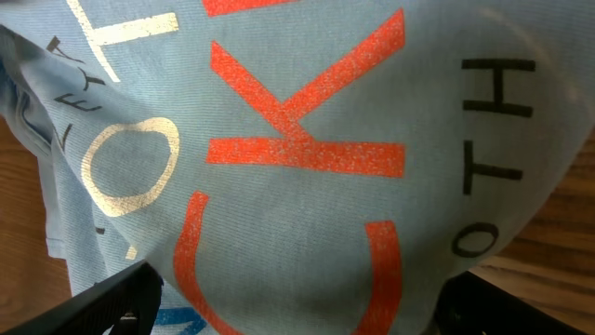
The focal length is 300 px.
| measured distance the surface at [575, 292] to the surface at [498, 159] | 62 mm |
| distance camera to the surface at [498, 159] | 74 mm |
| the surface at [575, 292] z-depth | 96 mm |
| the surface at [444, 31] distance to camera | 76 mm |
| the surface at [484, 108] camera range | 74 mm |
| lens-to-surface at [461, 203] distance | 75 mm |
